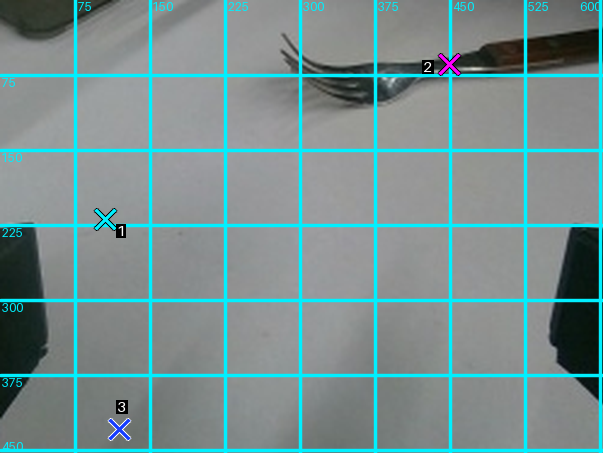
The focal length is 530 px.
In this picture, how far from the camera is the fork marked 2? Around 9.0 inches.
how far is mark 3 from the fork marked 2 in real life About 7.6 inches apart.
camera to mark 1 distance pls It's about 6.0 inches away.
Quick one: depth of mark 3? I'd estimate 4.7 inches.
